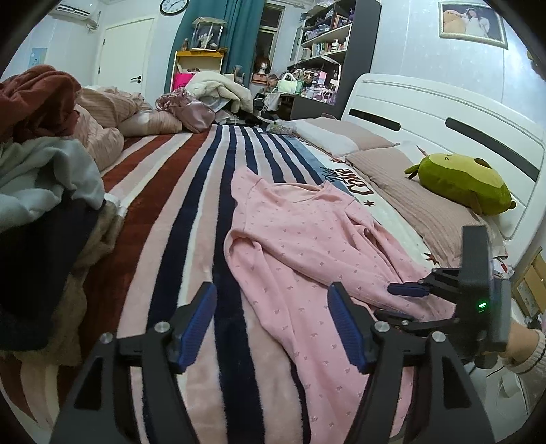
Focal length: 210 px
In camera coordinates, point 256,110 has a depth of 202.9 cm.
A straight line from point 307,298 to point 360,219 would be 24.0 cm long.
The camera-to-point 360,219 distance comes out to 40.0 cm.
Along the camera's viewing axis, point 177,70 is 185.7 cm out.
